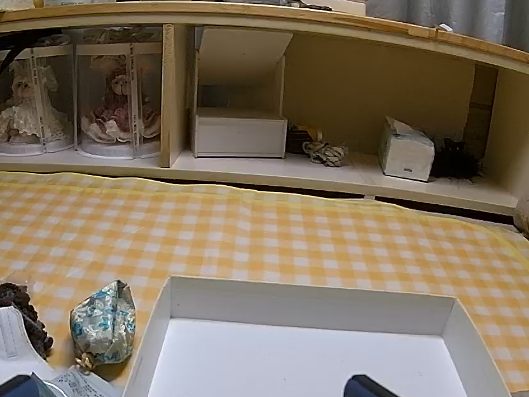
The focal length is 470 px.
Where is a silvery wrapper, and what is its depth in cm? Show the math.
Position in the image: (102, 324)
Endpoints: (97, 291), (110, 363)
Size in pixels = sqrt((110 - 97)^2 + (363 - 291)^2) = 73 px
Actual size: about 7.1 cm
Distance from the camera = focal length * actual size / size in pixels = 470 * 7.1 / 73 = 45.7 cm
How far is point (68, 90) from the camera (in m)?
0.891
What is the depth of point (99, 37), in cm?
78.3
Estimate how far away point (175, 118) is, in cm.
80.9
